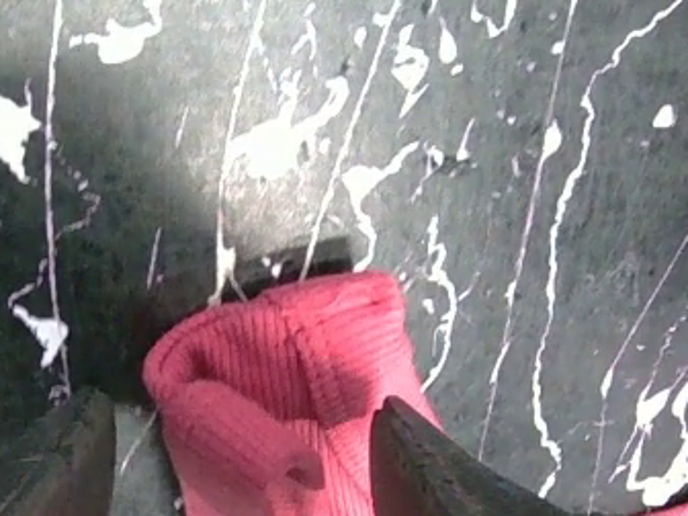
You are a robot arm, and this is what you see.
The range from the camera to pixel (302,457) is 5.6 in.
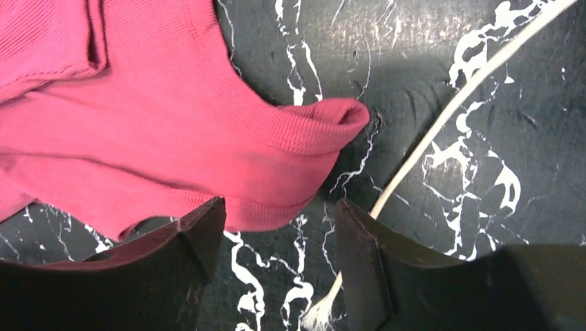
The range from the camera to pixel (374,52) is 6.3 in.
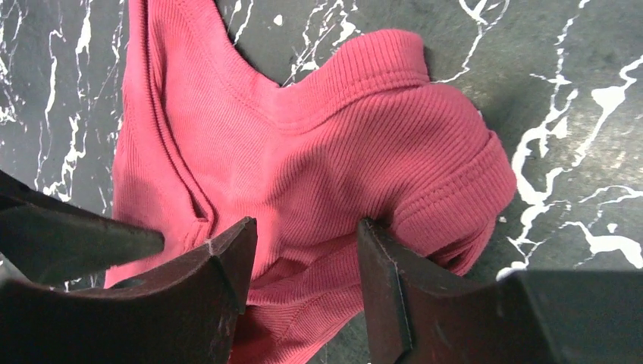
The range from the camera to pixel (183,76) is 7.3 in.
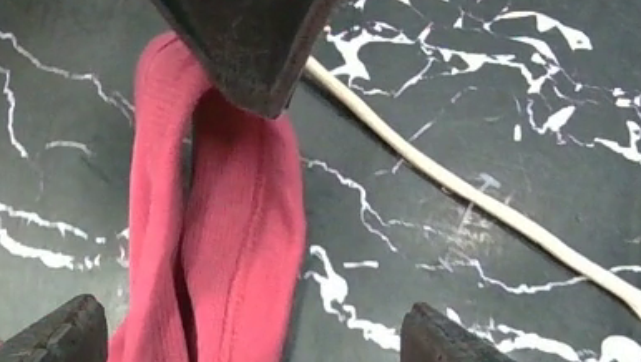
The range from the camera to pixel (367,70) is 10.3 in.
